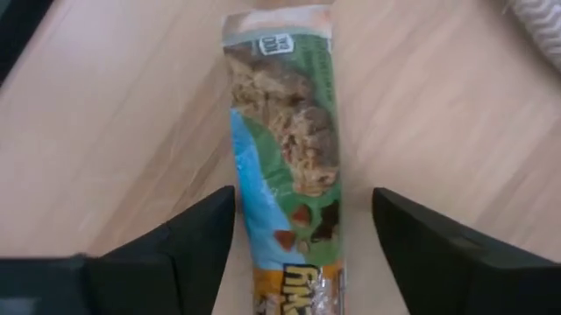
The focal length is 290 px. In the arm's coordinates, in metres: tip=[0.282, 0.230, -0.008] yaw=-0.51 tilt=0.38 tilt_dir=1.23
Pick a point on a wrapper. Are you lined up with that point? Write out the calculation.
Wrapper: pixel (277, 39)
Going straight down, the gripper lands at: (307, 205)
Gap right in the picture ≈ -0.010 m
Gap up in the picture ≈ 0.055 m
Picture right, in the arm's axes = (cos(yaw), sin(yaw)) = (cos(-0.51), sin(-0.51)) = (0.873, -0.488)
Picture up, in the arm's axes = (-sin(yaw), cos(yaw)) = (0.488, 0.873)
Move = gap right × picture right + gap up × picture up = -0.010 × (0.873, -0.488) + 0.055 × (0.488, 0.873) = (0.018, 0.053) m
Goal = tip + move = (0.282, 0.230) + (0.018, 0.053) = (0.300, 0.283) m
Distance to move = √(0.018² + 0.053²) = 0.056 m
Lined up (within 0.02 m)? 0.056 ≥ 0.02, so no
